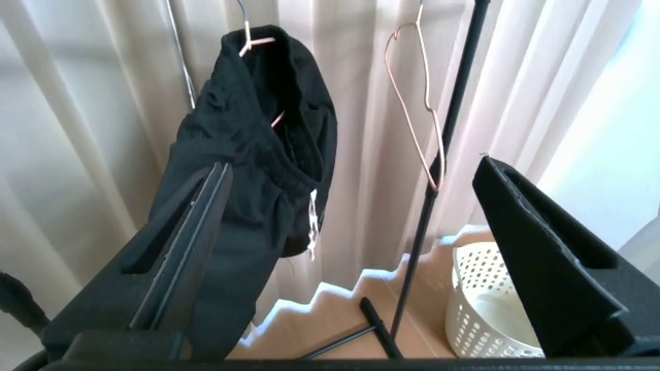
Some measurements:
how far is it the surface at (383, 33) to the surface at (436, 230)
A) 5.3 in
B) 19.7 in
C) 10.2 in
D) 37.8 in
D)
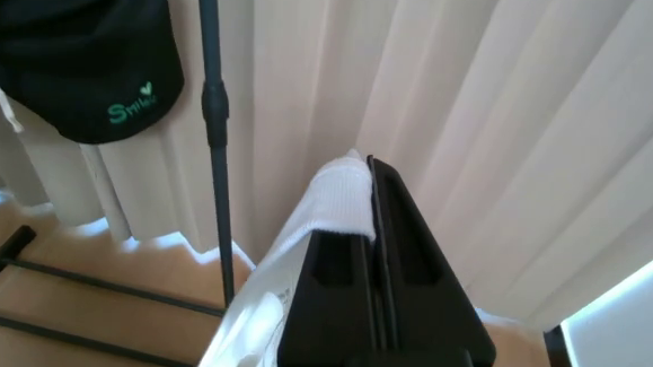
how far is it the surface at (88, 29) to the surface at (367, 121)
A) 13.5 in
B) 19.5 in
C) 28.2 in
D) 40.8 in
B)
